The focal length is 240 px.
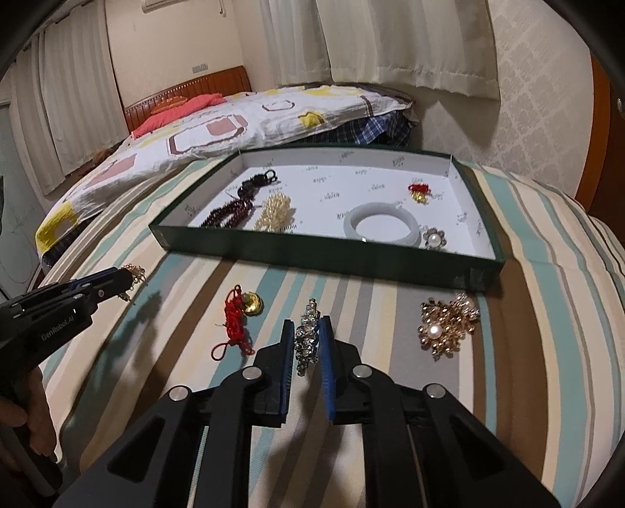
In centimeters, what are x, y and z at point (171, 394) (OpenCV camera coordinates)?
(-4.3, 4.1, 6.1)

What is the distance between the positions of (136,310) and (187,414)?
17.4 centimetres

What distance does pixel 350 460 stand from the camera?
0.091 metres

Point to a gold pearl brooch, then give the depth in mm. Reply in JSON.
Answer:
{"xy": [447, 326], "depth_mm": 124}

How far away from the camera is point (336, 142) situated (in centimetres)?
74.8

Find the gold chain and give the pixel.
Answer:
(135, 272)

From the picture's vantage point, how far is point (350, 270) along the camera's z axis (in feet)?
0.572

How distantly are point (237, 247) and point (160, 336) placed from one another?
0.323ft

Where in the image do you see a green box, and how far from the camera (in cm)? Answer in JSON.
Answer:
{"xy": [313, 256], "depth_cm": 17.5}

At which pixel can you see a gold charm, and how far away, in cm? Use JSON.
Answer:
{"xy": [252, 303], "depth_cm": 16.6}

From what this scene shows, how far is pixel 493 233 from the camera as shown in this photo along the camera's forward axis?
0.477 feet

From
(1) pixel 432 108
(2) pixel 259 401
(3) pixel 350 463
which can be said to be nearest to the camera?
(2) pixel 259 401

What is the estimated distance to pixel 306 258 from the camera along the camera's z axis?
0.590 ft

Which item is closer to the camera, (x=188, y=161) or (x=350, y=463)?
(x=350, y=463)

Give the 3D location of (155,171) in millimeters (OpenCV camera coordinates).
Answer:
(-408, -263, 521)

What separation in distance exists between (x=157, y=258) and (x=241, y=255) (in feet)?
0.379

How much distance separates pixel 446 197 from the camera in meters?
0.238

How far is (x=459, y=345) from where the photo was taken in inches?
4.75

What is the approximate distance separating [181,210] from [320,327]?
24.0cm

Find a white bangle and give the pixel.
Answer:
(377, 225)

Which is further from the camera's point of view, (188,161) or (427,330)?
(188,161)

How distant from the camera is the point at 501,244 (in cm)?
17.3
